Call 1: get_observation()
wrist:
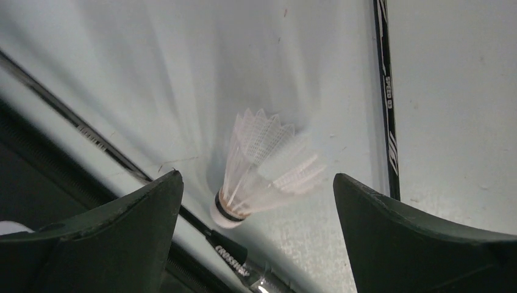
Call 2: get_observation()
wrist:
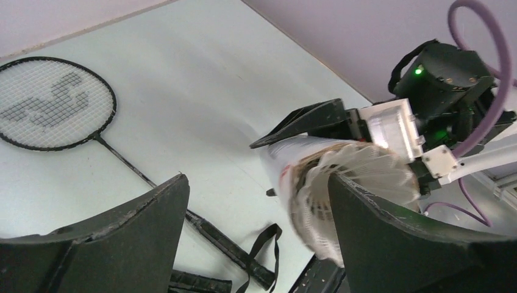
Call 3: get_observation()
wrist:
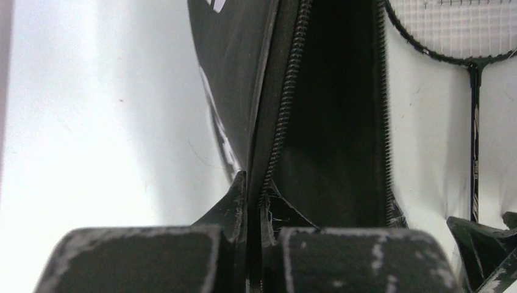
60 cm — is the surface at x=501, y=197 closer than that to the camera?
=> Yep.
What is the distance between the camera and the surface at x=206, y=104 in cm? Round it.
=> Approximately 30 cm.
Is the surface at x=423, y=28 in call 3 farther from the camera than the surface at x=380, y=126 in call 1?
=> Yep.
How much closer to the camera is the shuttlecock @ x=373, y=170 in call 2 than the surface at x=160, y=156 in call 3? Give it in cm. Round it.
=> 16 cm.
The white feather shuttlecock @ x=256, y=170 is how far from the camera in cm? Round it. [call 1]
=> Approximately 18 cm.
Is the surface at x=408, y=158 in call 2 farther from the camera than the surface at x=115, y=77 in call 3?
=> Nope.
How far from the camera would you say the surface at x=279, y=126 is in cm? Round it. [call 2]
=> Approximately 33 cm.
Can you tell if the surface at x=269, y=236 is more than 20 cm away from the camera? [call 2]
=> Yep.
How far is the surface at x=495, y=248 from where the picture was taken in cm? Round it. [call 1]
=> Approximately 5 cm.
